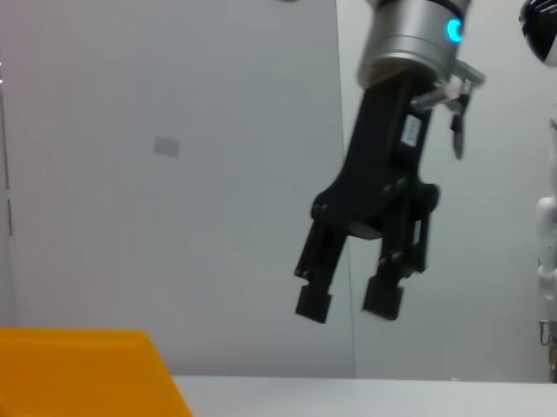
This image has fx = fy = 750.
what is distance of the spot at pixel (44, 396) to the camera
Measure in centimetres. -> 50.6
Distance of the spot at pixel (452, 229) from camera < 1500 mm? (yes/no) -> No.
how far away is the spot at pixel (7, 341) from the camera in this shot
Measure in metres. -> 0.517
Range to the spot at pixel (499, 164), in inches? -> 92.4
